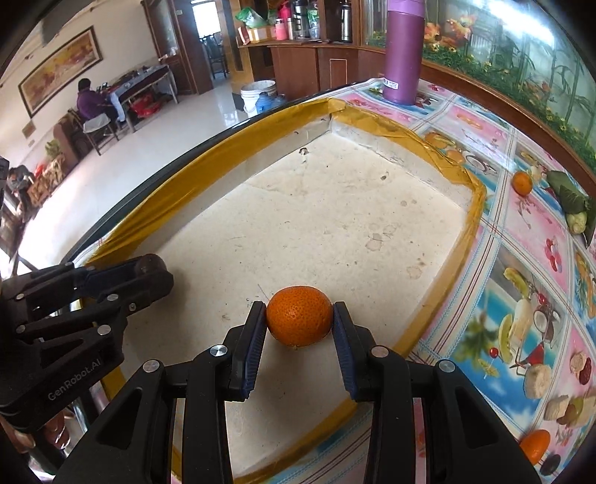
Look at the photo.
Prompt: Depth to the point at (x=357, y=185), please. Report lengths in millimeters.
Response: 193 mm

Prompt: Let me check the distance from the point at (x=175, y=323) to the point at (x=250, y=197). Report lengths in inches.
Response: 4.7 in

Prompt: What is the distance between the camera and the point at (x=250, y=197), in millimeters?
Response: 195 mm

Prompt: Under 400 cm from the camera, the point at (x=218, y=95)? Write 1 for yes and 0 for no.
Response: 1

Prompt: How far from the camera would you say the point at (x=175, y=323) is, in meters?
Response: 0.139 m

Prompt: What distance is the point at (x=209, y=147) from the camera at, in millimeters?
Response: 253 mm

